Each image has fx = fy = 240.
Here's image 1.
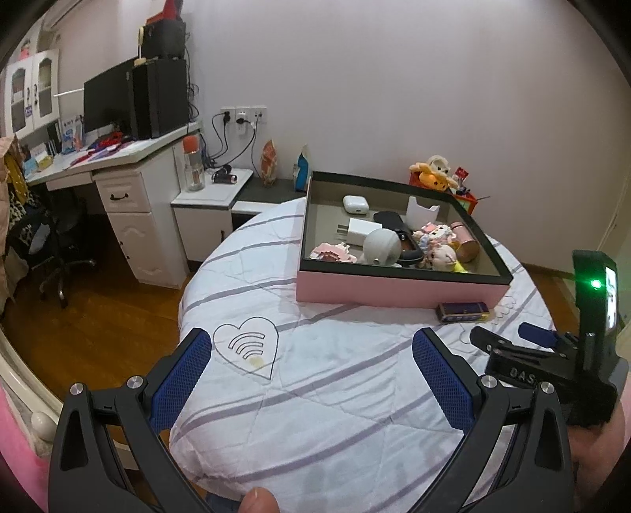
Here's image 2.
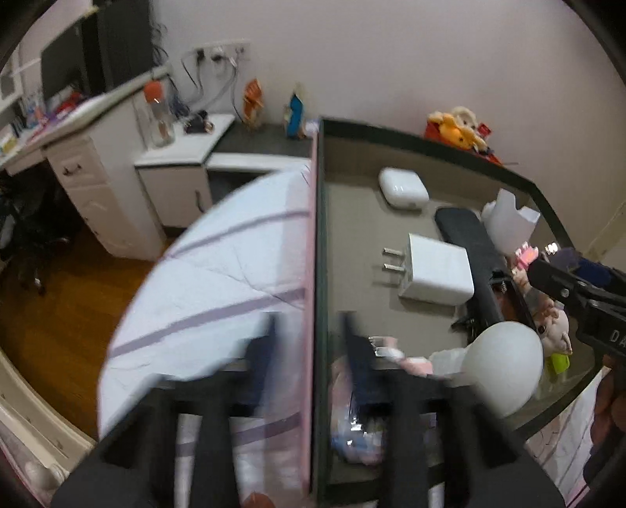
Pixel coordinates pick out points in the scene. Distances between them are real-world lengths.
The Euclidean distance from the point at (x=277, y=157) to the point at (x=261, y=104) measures 10.8 in.
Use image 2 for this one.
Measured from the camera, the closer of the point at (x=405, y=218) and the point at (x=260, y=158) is the point at (x=405, y=218).
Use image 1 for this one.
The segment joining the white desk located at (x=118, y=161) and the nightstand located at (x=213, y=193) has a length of 18.4 in.
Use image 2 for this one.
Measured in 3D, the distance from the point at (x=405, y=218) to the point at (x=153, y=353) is 8.3 in.
